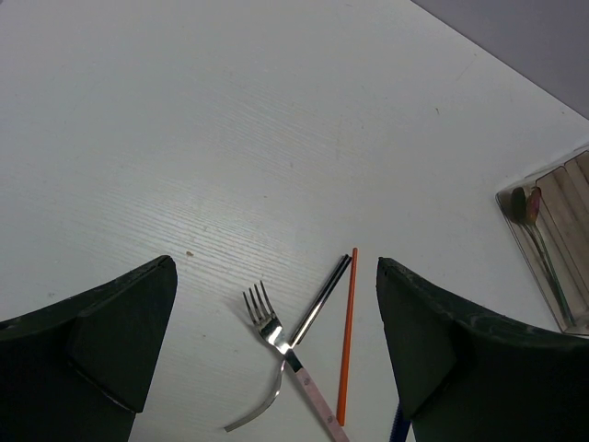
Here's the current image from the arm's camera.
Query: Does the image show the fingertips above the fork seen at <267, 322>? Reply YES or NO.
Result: YES
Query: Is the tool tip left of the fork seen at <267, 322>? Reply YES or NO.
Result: NO
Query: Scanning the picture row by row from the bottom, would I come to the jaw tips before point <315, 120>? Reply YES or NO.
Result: YES
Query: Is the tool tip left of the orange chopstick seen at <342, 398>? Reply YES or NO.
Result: YES
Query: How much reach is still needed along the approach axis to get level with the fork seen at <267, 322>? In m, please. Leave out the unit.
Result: 0.070
